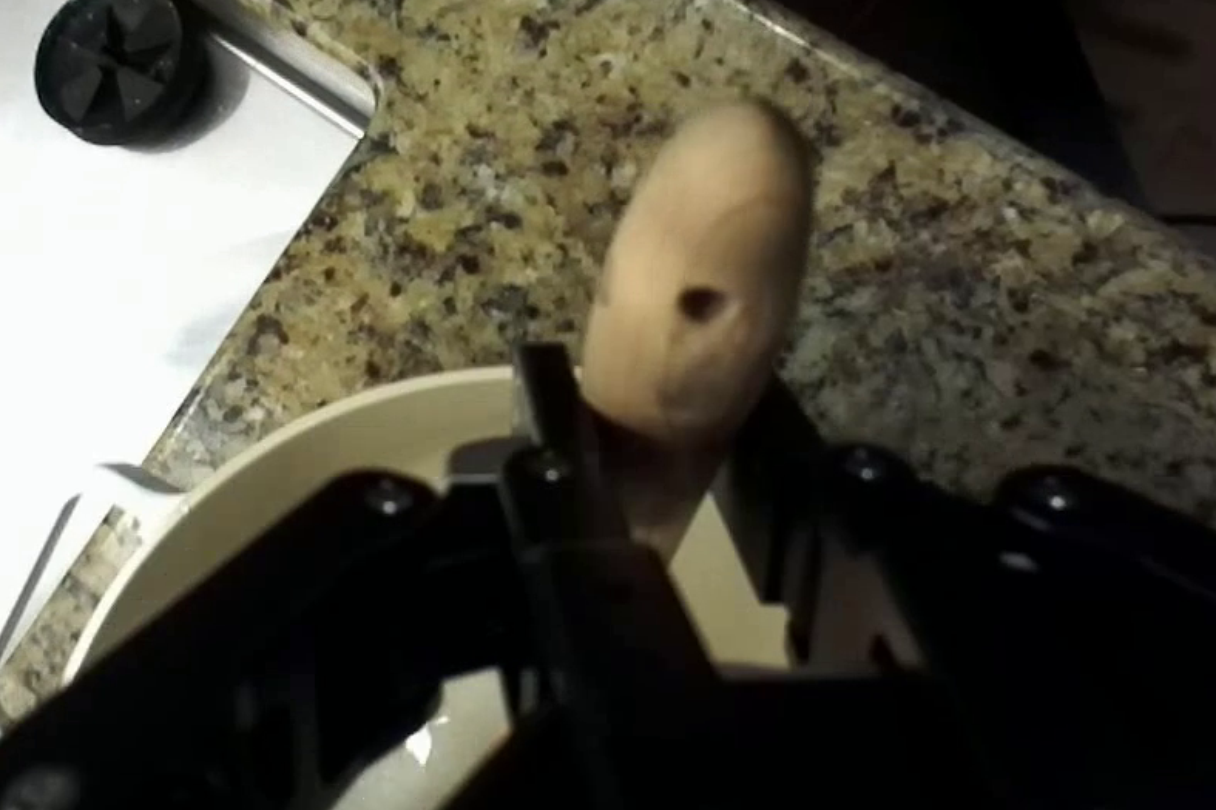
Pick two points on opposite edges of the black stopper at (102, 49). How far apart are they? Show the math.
Real size: about 8.7 cm
Edge pixels: (52, 16), (192, 110)
Size in the image = sqrt((192 - 52)^2 + (110 - 16)^2) = 169 px
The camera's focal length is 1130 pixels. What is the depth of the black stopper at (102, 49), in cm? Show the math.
Depth = focal length * real size / size in the image = 1130 * 8.7 / 169 = 58.2 cm
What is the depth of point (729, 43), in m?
0.363
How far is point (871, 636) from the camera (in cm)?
11.2
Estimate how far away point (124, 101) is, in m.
0.546
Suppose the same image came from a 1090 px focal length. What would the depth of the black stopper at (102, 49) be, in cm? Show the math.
Depth = focal length * real size / size in the image = 1090 * 8.7 / 169 = 56.1 cm
